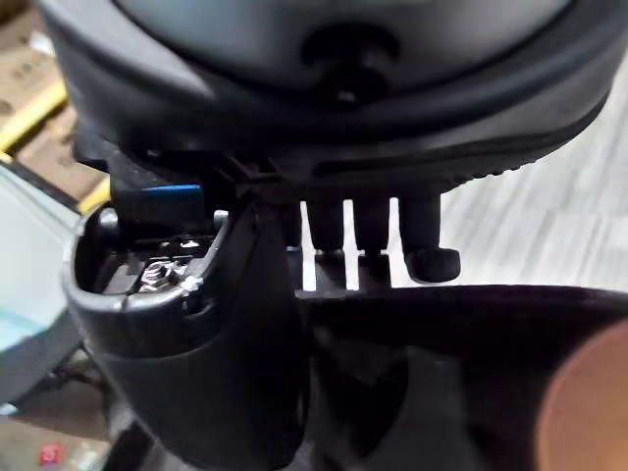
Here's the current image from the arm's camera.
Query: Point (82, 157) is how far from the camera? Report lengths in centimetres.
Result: 6.8 cm
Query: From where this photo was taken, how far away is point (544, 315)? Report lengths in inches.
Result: 3.8 in
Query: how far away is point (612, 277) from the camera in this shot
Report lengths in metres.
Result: 0.545 m
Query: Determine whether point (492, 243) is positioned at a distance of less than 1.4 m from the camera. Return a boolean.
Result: True
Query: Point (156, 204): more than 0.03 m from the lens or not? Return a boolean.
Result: True
